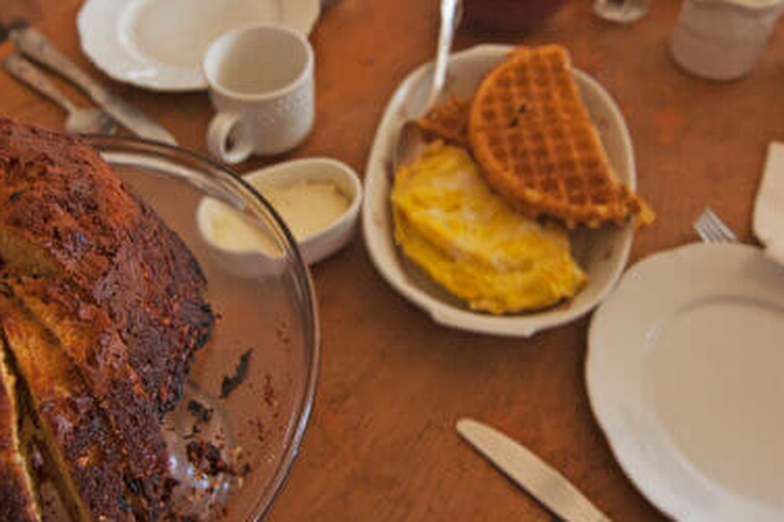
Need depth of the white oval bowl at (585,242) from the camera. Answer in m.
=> 0.574
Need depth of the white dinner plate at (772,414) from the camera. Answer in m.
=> 0.502
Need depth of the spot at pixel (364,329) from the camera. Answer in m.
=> 0.543
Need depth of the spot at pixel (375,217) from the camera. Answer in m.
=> 0.559
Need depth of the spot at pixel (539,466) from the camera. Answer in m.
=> 0.481
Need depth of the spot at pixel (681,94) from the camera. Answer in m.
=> 0.695
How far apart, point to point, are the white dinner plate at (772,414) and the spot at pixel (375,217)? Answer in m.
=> 0.278
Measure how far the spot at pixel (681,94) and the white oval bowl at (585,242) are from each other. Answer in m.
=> 0.206
